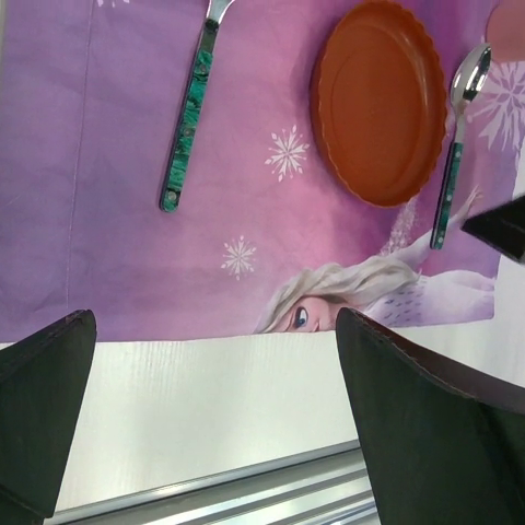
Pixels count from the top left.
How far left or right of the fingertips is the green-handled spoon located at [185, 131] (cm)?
left: 2.1 cm

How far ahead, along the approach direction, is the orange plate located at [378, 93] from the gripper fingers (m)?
about 0.287 m

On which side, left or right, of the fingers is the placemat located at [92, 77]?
left

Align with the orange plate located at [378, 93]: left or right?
right

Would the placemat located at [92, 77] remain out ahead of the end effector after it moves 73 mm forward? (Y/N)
Y

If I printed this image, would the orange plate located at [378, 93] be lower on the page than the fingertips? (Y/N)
N

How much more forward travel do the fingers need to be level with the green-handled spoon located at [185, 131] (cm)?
about 18.3 cm

